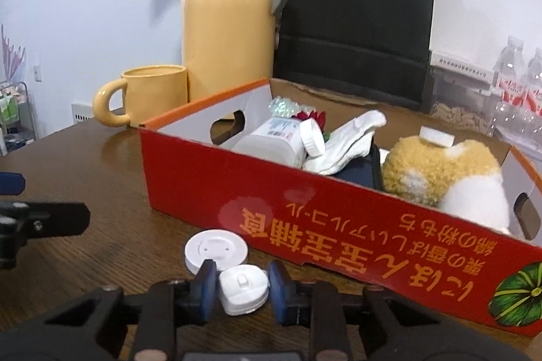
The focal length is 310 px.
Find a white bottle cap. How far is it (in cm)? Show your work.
Position in the image: (224, 247)
Endpoints: (184, 254), (247, 247)
Span in the image = √((247 − 184)² + (254 − 247)²) = 63 px
Real span ≈ 4.1 cm
Depth = focal length × real span ÷ span in the image = 310 × 4.1 ÷ 63 = 20.2 cm
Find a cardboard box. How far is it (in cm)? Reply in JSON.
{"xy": [461, 268], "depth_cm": 13.8}
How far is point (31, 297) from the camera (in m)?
0.159
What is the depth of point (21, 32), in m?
1.204
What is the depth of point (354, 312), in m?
0.087
